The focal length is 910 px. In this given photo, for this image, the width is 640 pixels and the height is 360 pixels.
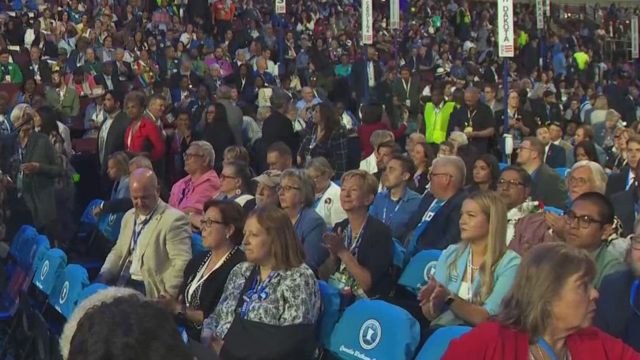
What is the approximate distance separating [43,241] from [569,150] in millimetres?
6206

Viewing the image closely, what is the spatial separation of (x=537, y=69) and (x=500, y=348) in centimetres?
1964

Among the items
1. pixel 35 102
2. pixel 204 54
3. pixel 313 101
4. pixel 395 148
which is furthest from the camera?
pixel 204 54

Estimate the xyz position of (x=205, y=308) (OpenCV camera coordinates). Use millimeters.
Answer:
(-575, 641, 4578)

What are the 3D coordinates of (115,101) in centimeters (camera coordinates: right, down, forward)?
(-230, -89, 1025)

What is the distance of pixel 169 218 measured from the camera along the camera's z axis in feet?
17.7

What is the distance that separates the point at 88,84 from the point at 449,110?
5199 mm

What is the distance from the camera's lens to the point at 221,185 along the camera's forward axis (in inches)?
276

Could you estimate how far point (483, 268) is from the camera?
4143mm

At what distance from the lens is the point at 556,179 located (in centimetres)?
728

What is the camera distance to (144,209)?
17.9 ft

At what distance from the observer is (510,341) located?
2513mm

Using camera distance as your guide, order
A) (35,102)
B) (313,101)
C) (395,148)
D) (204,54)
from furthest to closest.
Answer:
(204,54) → (313,101) → (35,102) → (395,148)

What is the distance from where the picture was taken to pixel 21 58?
47.2ft

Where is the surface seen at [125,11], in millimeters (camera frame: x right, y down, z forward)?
(-4142, -3595, 19317)

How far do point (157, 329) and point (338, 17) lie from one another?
25.6m

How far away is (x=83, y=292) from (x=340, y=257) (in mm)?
1340

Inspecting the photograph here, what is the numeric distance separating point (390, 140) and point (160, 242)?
137 inches

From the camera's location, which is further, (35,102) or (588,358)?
(35,102)

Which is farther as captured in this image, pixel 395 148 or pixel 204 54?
pixel 204 54

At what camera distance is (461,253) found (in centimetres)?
431

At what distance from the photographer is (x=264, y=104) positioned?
1343 centimetres

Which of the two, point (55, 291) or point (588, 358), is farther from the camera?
point (55, 291)
